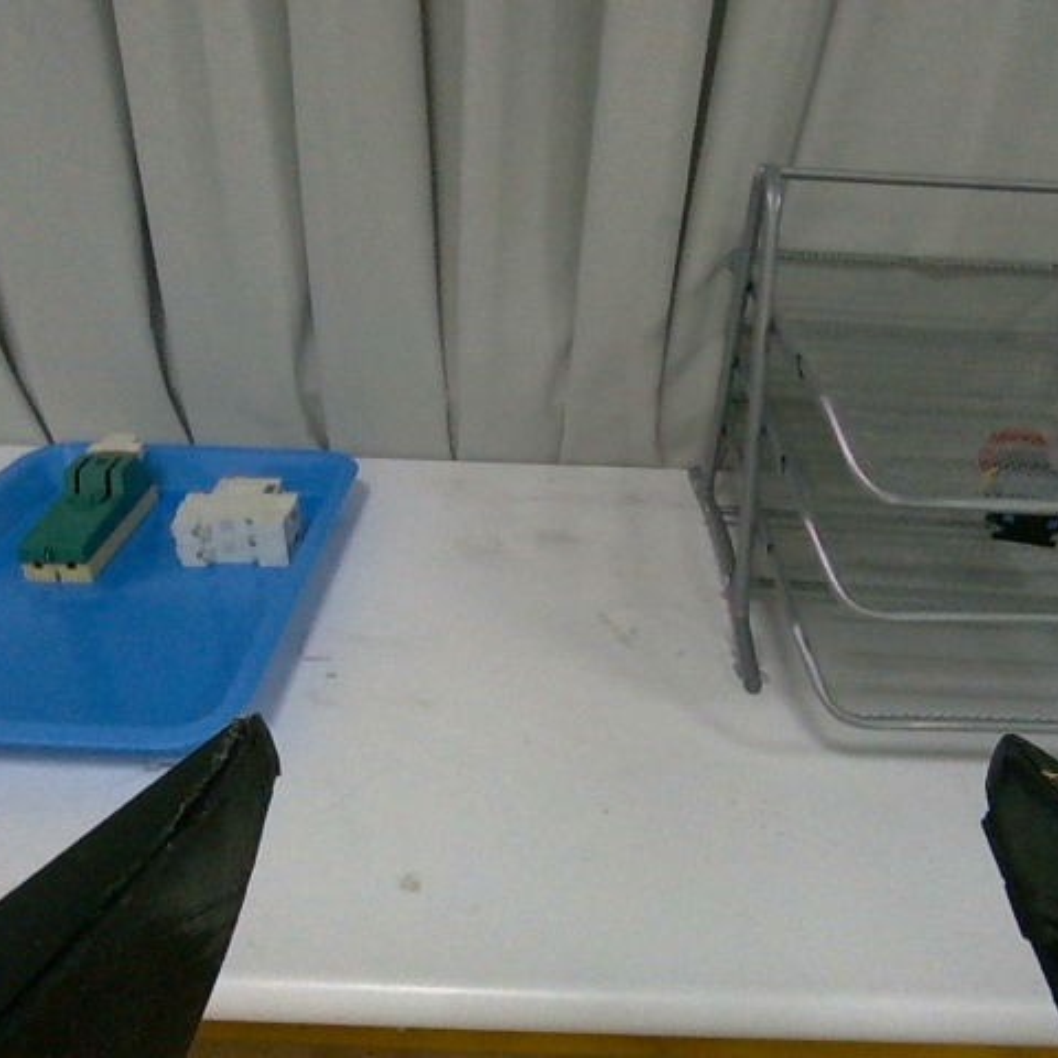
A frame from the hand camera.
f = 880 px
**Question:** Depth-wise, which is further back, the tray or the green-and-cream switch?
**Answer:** The more distant is the green-and-cream switch.

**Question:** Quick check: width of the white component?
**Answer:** My estimate is 3 inches.

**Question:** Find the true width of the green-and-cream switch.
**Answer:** Looks like 2 inches.

